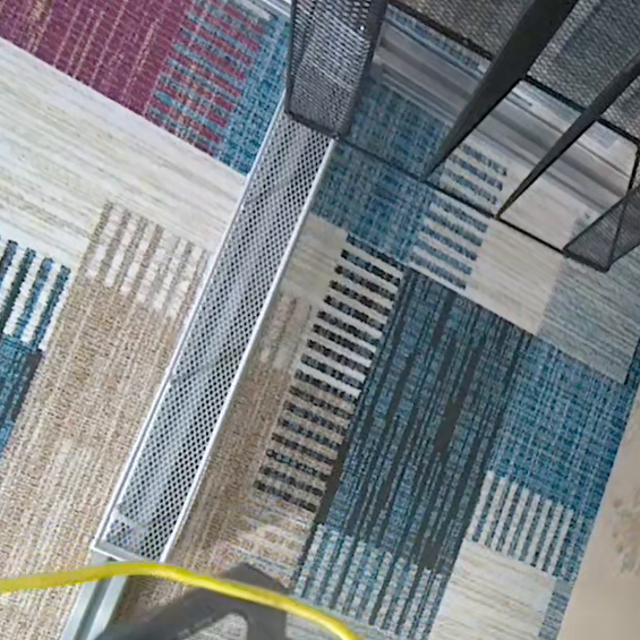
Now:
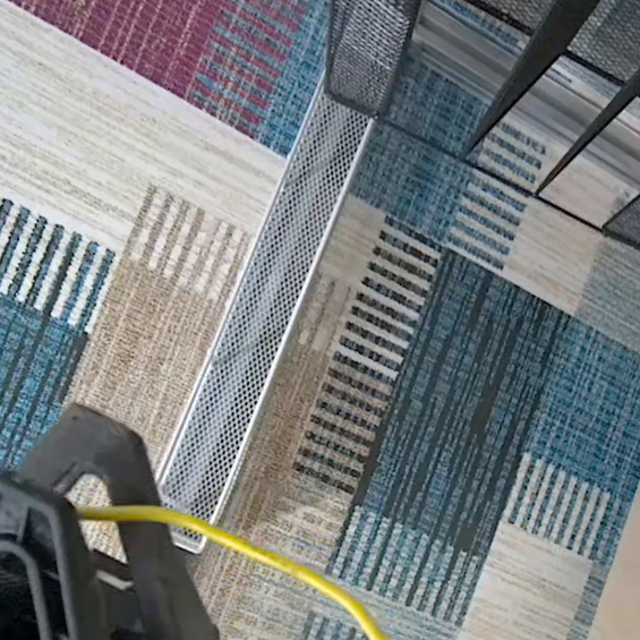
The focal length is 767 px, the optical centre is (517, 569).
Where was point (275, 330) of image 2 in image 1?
[236, 348]
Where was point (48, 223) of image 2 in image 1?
[0, 239]
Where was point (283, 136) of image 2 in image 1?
[243, 154]
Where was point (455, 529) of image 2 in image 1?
[419, 547]
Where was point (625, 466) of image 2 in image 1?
[588, 483]
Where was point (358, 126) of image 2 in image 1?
[319, 146]
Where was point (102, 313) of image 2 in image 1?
[57, 330]
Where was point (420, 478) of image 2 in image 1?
[384, 496]
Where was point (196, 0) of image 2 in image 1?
[154, 17]
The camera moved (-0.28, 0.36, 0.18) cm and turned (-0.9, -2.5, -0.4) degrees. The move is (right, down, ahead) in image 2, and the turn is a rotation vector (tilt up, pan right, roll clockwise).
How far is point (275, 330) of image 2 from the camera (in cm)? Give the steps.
Same point in image 1: (236, 348)
Lens distortion: small, but non-square pixels can throw off triangulation
Estimated depth: about 64.5 cm
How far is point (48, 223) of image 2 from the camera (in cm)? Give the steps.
Same point in image 1: (0, 239)
Lens distortion: small, but non-square pixels can throw off triangulation
Estimated depth: about 64.6 cm
